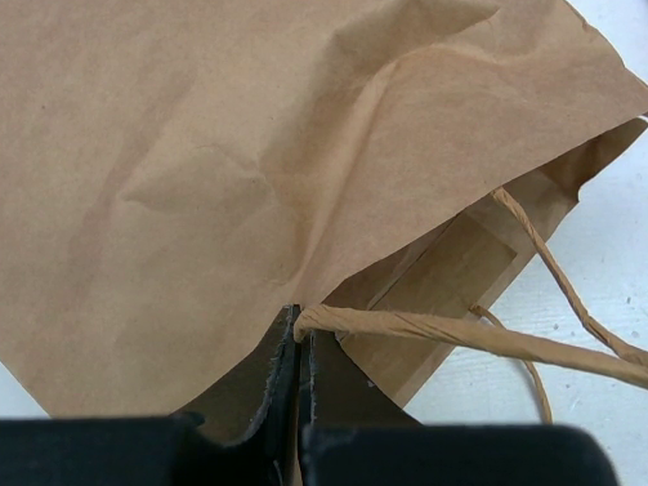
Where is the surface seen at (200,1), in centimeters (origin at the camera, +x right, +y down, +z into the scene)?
(-5.3, -10.3, 21.3)

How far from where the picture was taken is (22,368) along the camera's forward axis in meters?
0.181

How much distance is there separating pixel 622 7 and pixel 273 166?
302 mm

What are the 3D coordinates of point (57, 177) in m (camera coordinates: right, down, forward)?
(-0.104, -0.026, 0.198)

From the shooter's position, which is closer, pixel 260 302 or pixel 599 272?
pixel 260 302

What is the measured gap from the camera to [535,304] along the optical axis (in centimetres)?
27.9

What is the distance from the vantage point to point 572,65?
0.169m

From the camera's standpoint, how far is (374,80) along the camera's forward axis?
19.0cm

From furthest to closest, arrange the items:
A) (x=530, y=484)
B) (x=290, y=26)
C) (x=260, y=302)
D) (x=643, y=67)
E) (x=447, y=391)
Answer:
(x=643, y=67)
(x=447, y=391)
(x=290, y=26)
(x=260, y=302)
(x=530, y=484)

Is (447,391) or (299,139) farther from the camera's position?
(447,391)

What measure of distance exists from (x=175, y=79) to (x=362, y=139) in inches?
3.29

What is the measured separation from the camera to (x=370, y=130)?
173mm

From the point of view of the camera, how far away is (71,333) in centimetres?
18.1

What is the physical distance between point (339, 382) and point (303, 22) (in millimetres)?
156

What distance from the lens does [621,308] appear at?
0.275 metres

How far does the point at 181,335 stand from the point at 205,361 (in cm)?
1.3

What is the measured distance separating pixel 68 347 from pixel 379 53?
0.157 meters

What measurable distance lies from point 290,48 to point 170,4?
6.3 cm

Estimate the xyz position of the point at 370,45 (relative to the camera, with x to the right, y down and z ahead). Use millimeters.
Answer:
(18, -76, 190)

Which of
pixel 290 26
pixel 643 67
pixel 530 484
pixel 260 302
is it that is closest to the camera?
pixel 530 484

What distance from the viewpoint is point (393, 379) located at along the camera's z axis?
266mm

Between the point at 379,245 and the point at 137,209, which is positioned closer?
the point at 379,245

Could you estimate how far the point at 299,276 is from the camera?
174 mm
